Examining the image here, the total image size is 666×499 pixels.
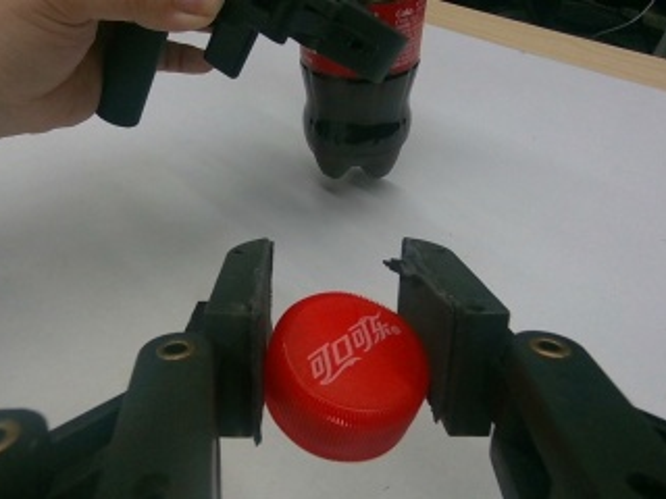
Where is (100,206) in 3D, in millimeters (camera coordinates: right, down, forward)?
(-156, -29, 292)

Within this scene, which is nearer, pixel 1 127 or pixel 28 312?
pixel 1 127

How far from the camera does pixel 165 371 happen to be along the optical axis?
62 millimetres

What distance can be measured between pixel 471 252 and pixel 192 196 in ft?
0.588

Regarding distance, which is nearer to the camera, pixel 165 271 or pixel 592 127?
pixel 165 271

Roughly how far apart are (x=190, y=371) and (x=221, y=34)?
156 mm

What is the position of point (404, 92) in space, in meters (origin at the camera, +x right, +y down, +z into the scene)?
(0.037, -0.082, 0.240)

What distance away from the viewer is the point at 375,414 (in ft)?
0.248

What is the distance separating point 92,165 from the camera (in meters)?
0.321

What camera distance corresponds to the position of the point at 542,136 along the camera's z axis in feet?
1.079

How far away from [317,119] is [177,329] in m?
0.135

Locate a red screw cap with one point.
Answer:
[346,375]

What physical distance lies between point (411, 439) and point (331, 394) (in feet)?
0.445

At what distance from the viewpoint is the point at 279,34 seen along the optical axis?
6.59 inches

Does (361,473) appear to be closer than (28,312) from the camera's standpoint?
Yes

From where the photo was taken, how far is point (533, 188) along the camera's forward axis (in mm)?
295

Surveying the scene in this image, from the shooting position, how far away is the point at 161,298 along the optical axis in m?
0.244

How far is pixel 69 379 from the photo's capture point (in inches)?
8.39
